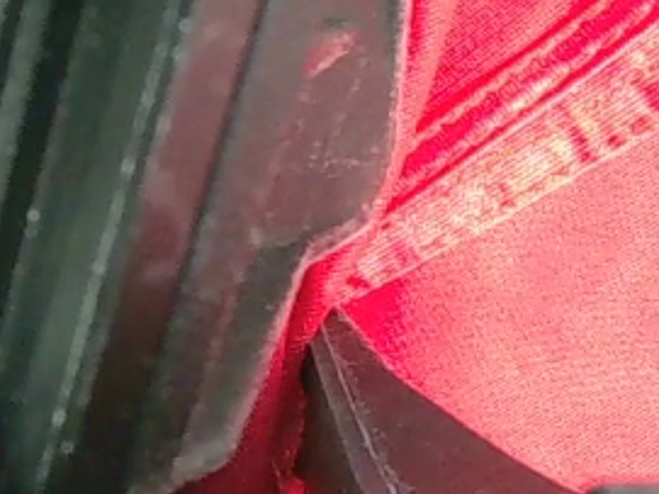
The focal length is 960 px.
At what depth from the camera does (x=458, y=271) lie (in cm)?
14.3

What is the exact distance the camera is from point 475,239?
0.464ft

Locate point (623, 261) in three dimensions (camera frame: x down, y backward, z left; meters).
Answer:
(0.002, -0.141, -0.042)

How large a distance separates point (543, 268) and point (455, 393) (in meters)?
0.023

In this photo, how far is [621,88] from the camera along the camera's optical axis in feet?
0.433

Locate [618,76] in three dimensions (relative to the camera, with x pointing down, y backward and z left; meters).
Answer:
(-0.023, -0.131, -0.039)

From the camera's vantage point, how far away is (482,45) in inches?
5.23

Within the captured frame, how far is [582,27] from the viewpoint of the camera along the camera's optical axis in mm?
130

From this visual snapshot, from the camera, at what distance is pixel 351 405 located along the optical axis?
0.330 feet

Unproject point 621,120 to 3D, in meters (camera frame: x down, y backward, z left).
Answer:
(-0.017, -0.134, -0.040)

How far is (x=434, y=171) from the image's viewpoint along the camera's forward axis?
13.5 centimetres

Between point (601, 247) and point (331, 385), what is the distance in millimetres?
54

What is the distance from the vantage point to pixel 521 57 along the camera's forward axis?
13.2 centimetres

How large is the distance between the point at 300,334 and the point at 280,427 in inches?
0.49

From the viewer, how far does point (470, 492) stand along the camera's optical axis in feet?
0.255
